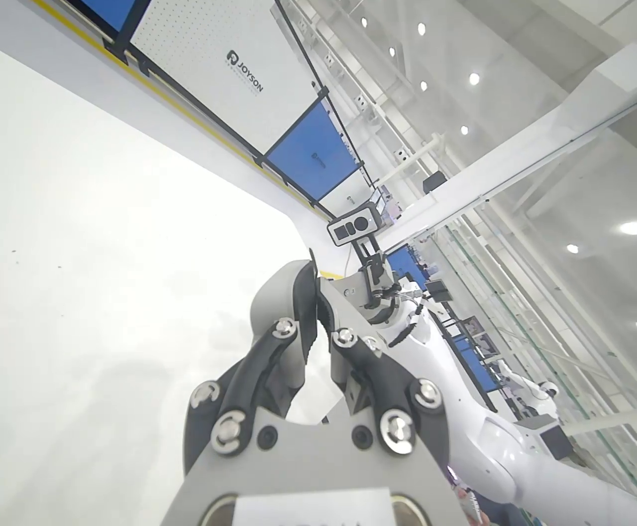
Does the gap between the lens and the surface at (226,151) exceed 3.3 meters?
no
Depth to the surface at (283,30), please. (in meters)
1.72 meters
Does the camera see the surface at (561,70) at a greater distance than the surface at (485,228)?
no
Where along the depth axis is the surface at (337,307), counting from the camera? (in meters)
0.11 meters
